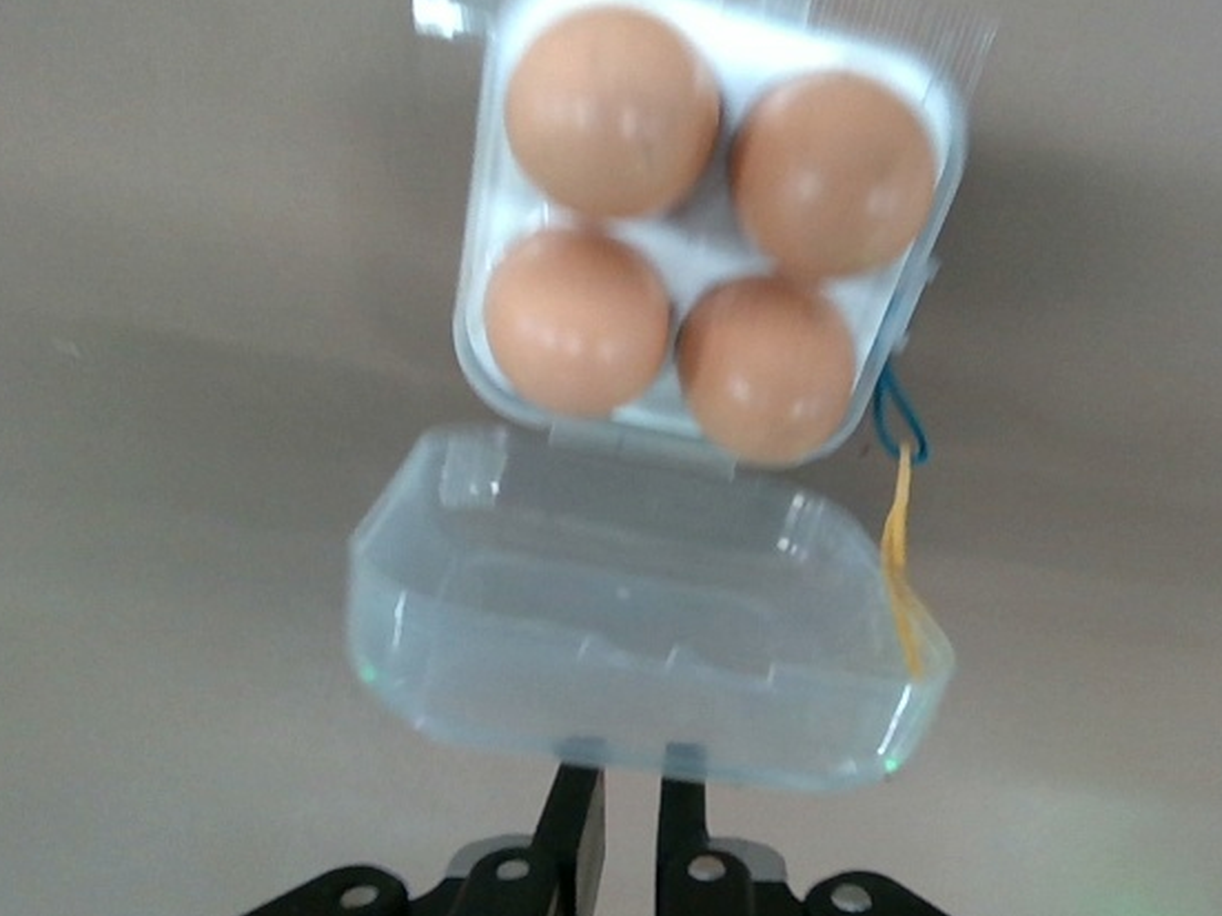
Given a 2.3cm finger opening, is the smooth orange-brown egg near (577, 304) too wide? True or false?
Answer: true
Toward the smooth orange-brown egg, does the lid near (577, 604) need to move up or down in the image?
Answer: up
